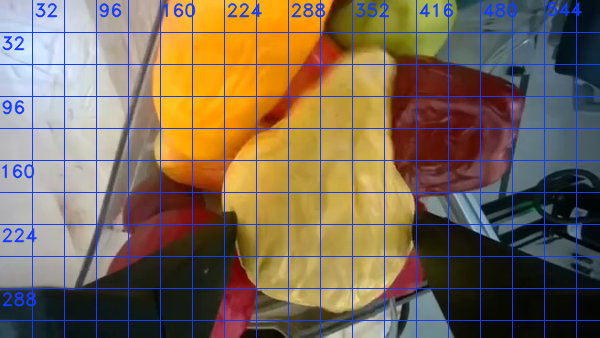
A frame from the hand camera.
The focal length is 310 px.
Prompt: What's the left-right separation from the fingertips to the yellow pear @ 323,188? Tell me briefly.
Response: Estimate: 0.3 cm to the left.

